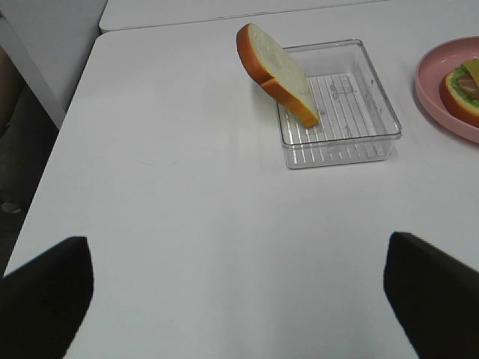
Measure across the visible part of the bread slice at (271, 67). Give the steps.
Actual size ≈ 14.5 cm
Edges: (237, 33), (318, 114)
Apparent size = √((318 - 237)² + (114 - 33)²) = 115 px
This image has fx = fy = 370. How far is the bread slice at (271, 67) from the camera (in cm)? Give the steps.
Distance from the camera = focal length · actual size / apparent size = 370 · 14.5 / 115 = 46.7 cm
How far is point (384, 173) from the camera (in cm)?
43.2
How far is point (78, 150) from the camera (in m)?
0.50
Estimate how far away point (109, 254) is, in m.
0.40
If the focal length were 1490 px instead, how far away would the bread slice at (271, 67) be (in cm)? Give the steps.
Distance from the camera = focal length · actual size / apparent size = 1490 · 14.5 / 115 = 187.9 cm
